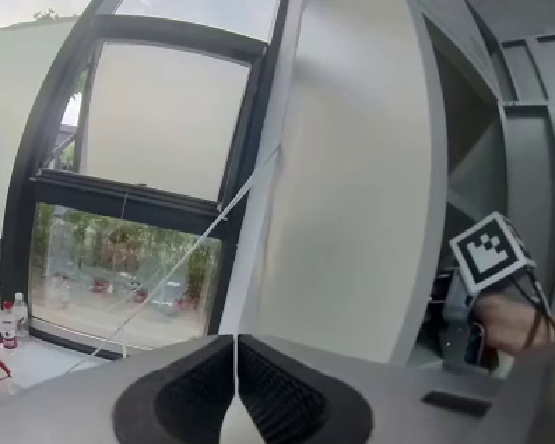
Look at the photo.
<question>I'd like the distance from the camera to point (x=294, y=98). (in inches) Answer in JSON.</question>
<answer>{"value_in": 20.3}</answer>
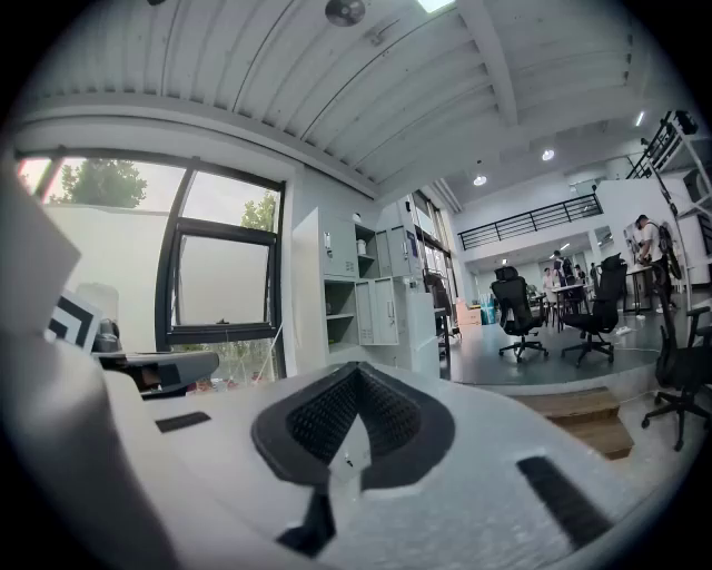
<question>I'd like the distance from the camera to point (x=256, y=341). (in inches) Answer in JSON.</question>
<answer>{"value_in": 50.9}</answer>
